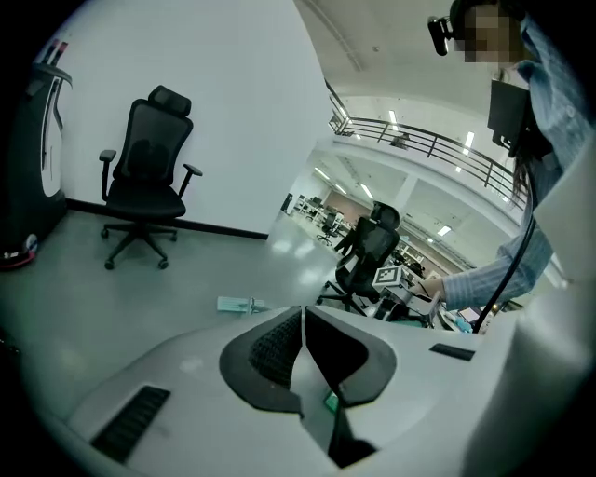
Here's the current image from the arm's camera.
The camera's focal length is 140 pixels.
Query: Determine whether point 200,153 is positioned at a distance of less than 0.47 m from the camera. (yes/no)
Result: no
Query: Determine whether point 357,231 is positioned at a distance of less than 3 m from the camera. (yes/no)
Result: yes
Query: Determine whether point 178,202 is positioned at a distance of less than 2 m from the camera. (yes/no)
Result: yes
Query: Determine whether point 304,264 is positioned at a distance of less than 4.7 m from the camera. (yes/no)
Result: yes
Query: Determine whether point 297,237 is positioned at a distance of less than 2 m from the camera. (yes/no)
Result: no
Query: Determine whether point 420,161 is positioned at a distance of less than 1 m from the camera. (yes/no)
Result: no
